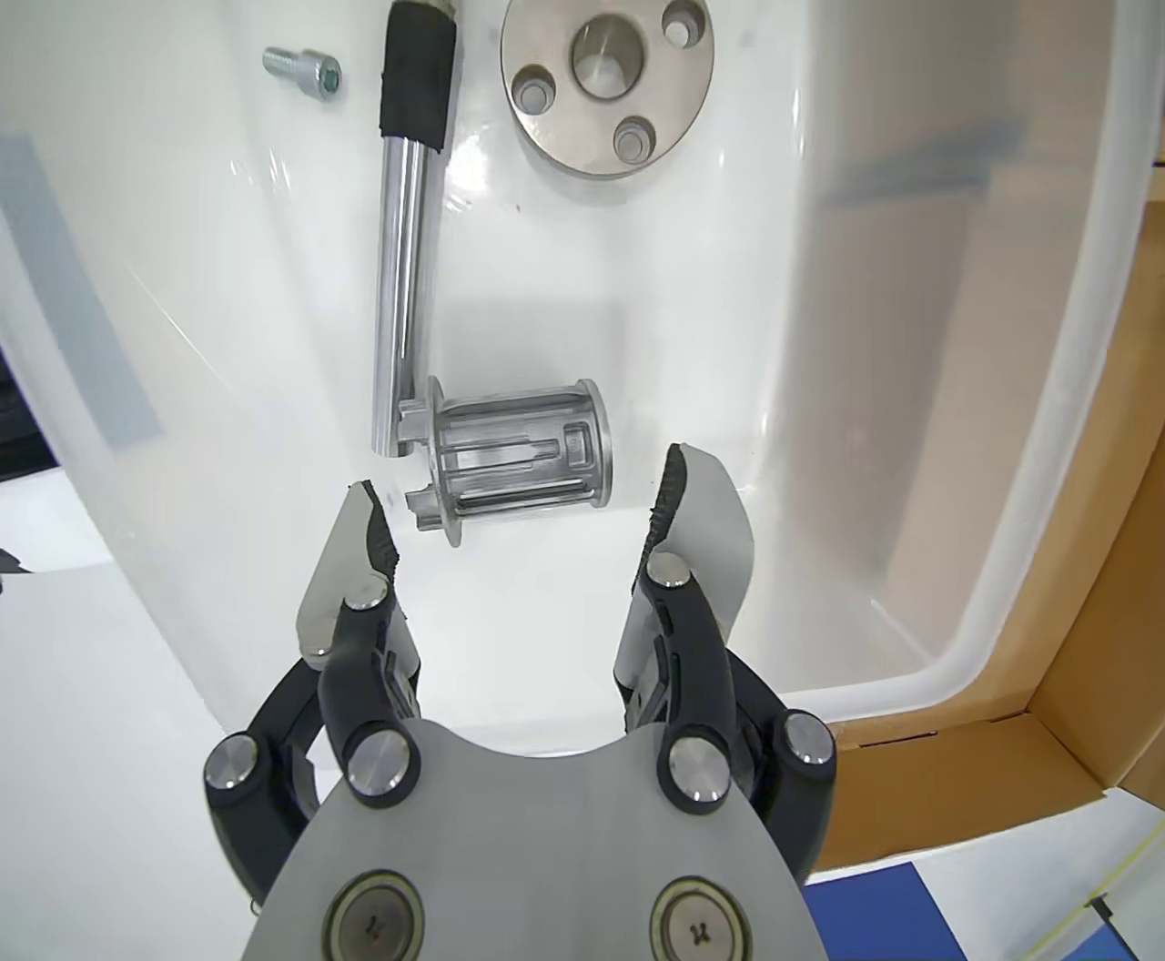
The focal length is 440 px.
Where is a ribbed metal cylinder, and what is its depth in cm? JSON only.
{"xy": [514, 457], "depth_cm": 13.8}
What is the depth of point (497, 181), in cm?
14.0
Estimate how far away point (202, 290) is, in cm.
15.0
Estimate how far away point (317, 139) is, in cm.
13.2
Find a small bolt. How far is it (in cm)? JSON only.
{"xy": [302, 74], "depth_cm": 12.2}
